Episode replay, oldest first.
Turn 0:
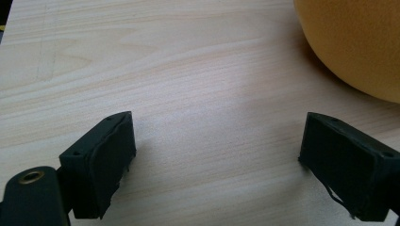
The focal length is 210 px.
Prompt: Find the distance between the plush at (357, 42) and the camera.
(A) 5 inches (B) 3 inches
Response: (B) 3 inches

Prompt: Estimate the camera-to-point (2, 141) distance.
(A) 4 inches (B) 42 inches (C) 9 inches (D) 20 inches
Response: (A) 4 inches

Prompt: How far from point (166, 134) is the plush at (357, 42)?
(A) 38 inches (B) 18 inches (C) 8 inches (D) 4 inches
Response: (D) 4 inches

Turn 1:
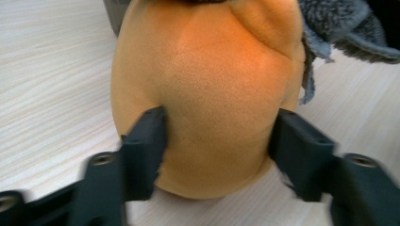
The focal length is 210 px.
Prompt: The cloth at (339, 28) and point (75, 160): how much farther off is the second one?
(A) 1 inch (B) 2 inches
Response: (B) 2 inches

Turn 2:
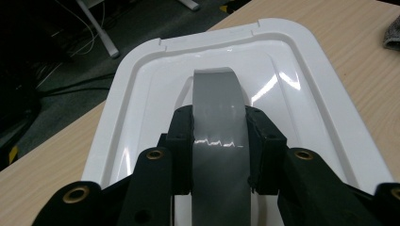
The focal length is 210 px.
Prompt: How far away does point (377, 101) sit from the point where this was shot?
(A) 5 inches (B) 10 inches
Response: (B) 10 inches

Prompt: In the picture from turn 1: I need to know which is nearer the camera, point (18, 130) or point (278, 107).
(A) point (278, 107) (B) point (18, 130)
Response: (A) point (278, 107)

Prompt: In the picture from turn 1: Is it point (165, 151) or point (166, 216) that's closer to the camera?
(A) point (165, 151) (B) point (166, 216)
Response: (A) point (165, 151)

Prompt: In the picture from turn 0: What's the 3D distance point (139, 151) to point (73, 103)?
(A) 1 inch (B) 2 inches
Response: (B) 2 inches

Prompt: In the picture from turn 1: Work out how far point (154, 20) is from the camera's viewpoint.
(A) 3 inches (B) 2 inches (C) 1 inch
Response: (A) 3 inches

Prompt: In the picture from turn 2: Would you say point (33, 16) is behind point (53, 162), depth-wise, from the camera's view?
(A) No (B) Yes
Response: (B) Yes

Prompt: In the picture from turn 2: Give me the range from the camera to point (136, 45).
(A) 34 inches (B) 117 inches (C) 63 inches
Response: (C) 63 inches

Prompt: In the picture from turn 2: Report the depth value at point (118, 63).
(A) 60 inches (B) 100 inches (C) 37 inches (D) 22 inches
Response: (A) 60 inches

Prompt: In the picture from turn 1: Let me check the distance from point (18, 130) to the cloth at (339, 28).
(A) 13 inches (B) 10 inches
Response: (B) 10 inches

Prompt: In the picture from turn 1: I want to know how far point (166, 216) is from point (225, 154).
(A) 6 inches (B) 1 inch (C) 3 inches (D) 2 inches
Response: (C) 3 inches

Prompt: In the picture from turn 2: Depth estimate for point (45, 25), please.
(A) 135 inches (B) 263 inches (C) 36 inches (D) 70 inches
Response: (D) 70 inches

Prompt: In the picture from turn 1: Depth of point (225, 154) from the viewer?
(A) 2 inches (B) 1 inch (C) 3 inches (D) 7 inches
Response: (C) 3 inches

